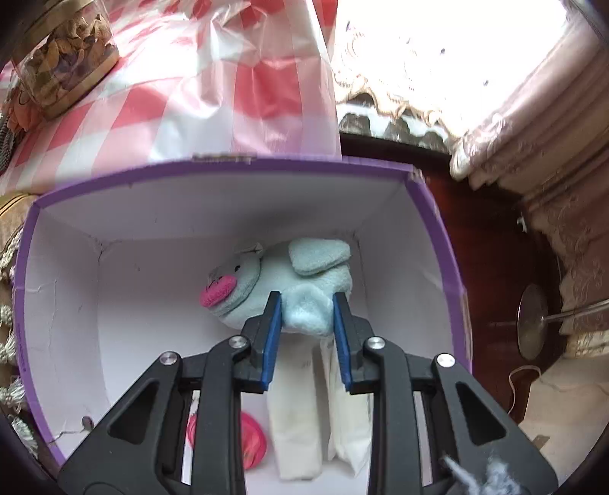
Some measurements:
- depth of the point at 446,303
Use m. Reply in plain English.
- The point at 446,303 is at a depth of 0.115 m.
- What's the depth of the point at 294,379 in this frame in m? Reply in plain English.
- The camera sees the point at 294,379 at a depth of 0.169 m.
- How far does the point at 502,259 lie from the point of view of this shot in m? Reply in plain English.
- The camera is separated from the point at 502,259 by 0.874 m.
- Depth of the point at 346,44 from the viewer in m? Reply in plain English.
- The point at 346,44 lies at roughly 0.551 m from the camera.
